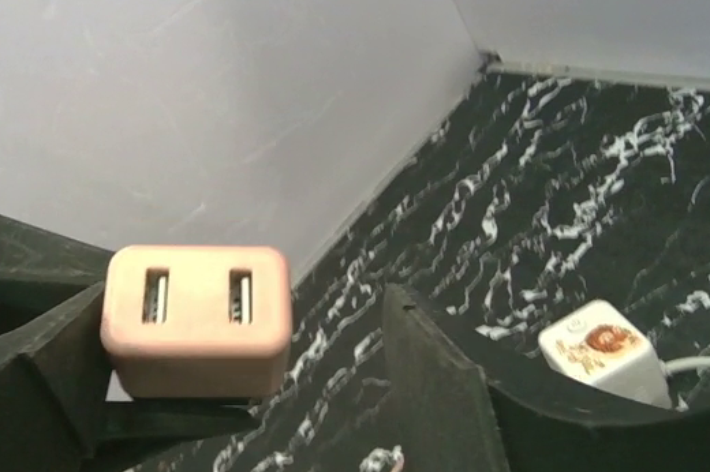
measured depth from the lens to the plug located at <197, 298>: 12 centimeters.
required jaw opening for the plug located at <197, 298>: 4 centimeters.
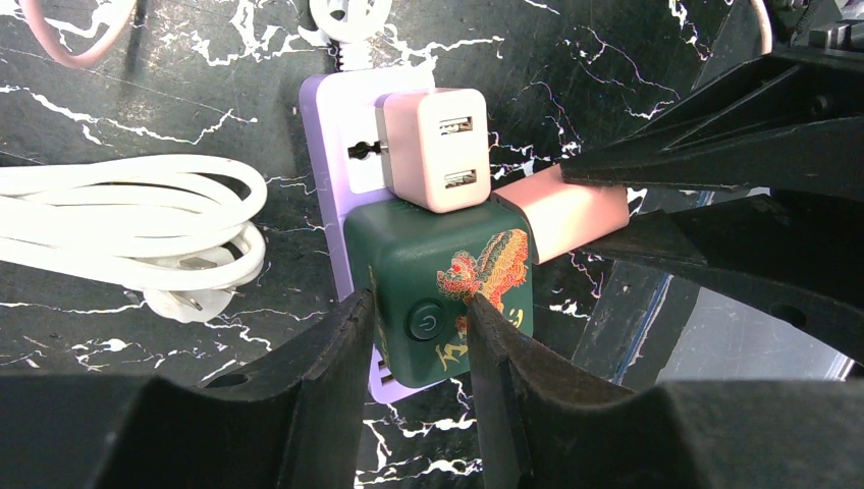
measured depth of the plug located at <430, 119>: 14 centimeters.
